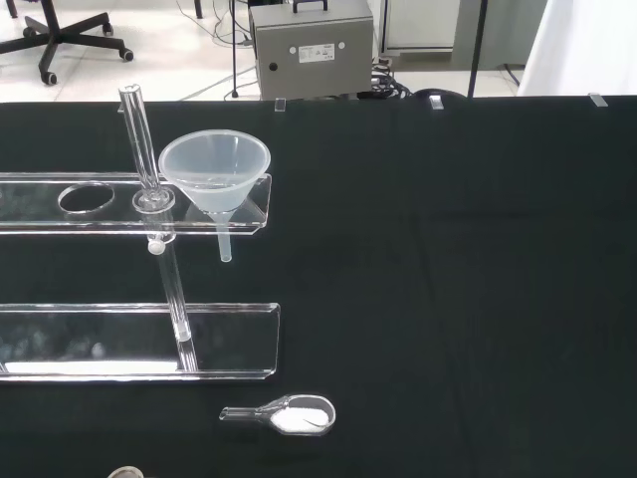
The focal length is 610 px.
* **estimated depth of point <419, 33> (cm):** 267.2
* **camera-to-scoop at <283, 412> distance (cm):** 56.2
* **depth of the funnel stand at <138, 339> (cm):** 64.2
